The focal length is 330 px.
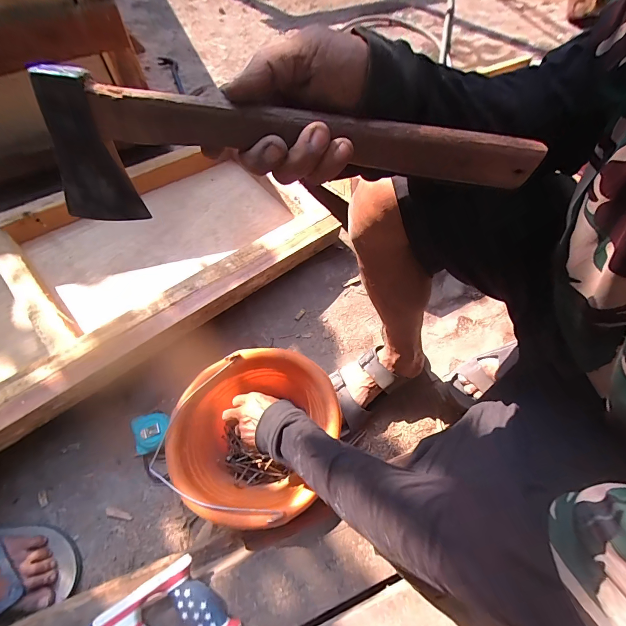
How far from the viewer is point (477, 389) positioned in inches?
26.23

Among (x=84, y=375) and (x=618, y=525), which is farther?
(x=84, y=375)

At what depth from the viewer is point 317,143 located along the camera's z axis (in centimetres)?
21.3

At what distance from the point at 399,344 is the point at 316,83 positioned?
0.434m

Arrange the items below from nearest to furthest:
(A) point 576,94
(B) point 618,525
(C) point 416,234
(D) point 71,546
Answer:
1. (B) point 618,525
2. (A) point 576,94
3. (C) point 416,234
4. (D) point 71,546

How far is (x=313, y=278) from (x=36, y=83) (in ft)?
2.079

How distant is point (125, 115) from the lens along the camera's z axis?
0.213 meters

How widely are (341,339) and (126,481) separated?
0.492m

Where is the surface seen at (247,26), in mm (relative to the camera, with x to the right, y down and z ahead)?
(-267, -1164, 1348)

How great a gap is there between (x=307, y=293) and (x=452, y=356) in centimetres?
35.2

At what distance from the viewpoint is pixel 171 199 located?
2.632 feet

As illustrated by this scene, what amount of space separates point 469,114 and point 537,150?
0.061 meters

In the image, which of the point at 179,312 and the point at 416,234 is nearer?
the point at 416,234

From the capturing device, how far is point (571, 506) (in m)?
0.201

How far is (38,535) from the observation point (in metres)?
0.544

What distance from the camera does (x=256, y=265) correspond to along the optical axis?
2.272 feet

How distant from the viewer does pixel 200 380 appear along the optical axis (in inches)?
20.60

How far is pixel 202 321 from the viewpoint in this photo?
2.189ft

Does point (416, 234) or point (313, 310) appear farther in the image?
point (313, 310)

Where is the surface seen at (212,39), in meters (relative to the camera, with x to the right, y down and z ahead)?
(-0.389, -1.052, 1.279)

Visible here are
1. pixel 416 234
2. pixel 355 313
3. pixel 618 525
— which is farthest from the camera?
pixel 355 313

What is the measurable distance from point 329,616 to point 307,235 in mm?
656

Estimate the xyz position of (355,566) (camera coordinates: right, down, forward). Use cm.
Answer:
(6.0, 35.5, 46.5)
